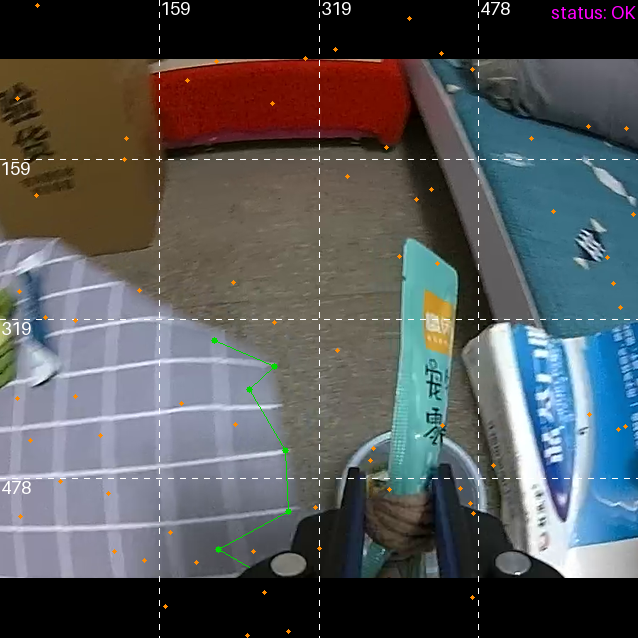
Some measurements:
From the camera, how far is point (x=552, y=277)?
Maybe 67.5 cm.
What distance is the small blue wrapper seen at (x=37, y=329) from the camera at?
Estimated at 26.4 cm.
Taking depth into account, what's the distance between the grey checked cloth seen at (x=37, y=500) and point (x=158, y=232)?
Just about 109.6 cm.
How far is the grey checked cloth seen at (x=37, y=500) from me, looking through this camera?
Approximately 21.7 cm.
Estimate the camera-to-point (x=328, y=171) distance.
136.2 cm from the camera.
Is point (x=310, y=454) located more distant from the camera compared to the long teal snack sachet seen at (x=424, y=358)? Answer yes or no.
Yes.
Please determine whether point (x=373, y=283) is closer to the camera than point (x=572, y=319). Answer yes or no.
No.
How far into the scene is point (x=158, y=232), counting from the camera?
Depth: 121.0 cm.
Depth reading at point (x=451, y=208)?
Estimated at 131.4 cm.
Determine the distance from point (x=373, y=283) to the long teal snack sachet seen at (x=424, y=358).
It comes to 105.3 cm.
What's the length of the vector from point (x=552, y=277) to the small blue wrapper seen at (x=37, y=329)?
About 73.2 cm.
